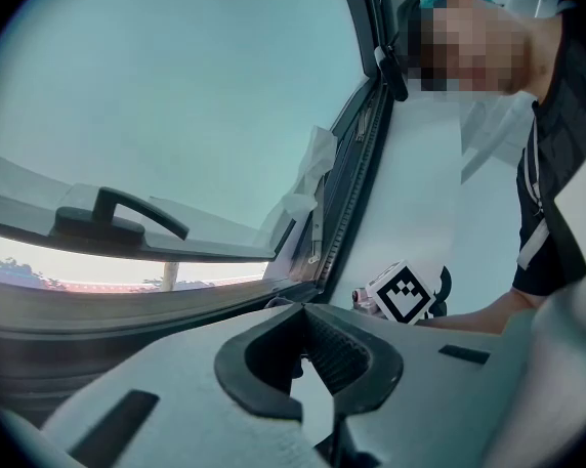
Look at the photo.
The surface at (437, 194) appears at a camera distance of 12.7 inches.
In the depth comparison of the surface at (398, 288) and the surface at (323, 119), the closer one is the surface at (398, 288).
The camera sees the surface at (407, 211) at a depth of 14.3 inches.
The surface at (297, 239) and the surface at (253, 127) differ in depth, and the closer of them is the surface at (253, 127).
The surface at (175, 166) has a depth from the camera of 7.4 inches.
From the surface at (323, 119) to the surface at (437, 194) it is 15.5 inches.
